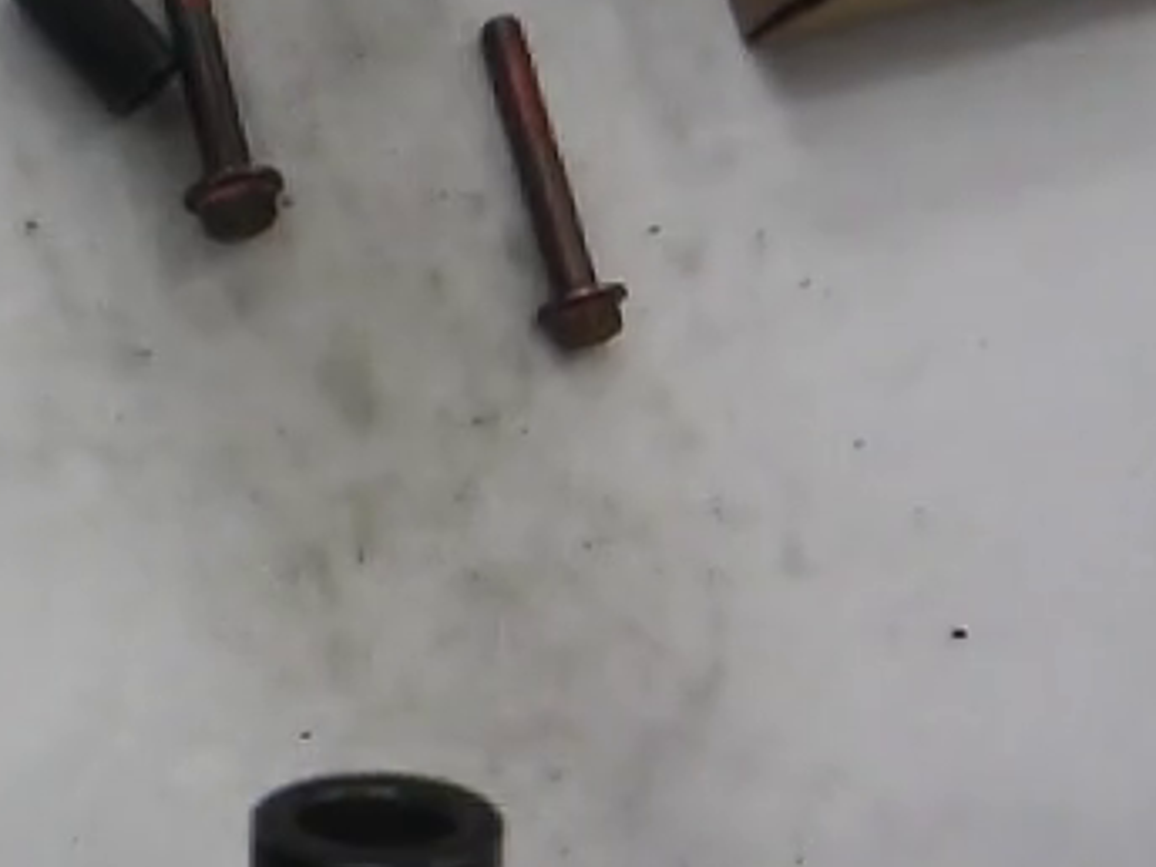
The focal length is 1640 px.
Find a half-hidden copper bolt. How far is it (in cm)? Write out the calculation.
Pixel: (583, 314)
Edges: (529, 49), (591, 345)
Span in the image = √((591 - 529)² + (345 - 49)²) = 302 px
True span ≈ 6.7 cm
Distance = focal length × true span / span in the image = 1640 × 6.7 / 302 = 36.4 cm
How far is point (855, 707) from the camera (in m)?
0.375
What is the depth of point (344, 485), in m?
0.346
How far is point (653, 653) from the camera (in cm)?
36.2
